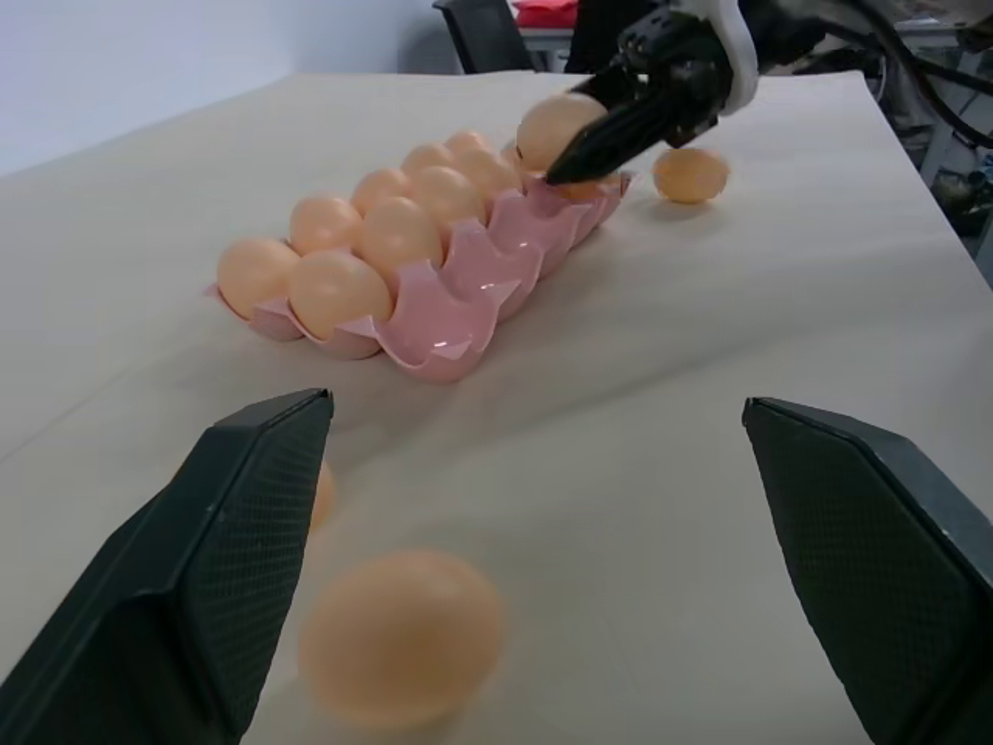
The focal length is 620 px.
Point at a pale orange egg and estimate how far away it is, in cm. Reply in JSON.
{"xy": [405, 635], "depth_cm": 13.1}
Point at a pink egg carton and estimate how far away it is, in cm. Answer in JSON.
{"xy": [436, 334], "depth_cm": 24.3}
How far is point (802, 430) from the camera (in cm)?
8.5
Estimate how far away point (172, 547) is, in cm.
5.9
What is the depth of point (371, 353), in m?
0.268
